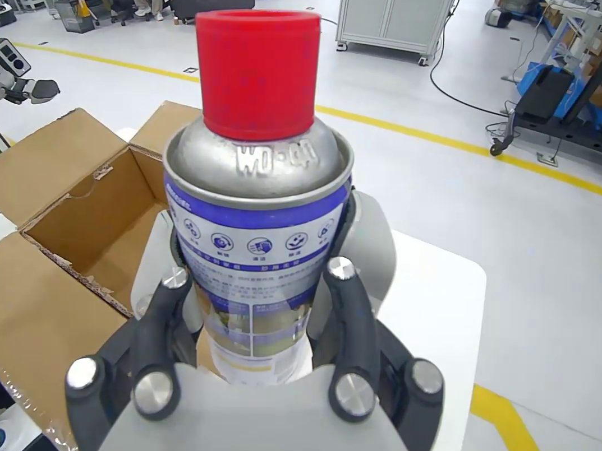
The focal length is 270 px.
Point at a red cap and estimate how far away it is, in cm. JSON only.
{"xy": [256, 59], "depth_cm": 6.2}
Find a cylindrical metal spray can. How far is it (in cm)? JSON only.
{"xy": [259, 176], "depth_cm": 7.1}
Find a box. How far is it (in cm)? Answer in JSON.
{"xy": [40, 303], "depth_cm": 30.5}
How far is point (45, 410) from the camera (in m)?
0.23
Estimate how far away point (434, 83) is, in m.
2.15
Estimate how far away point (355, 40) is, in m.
2.53
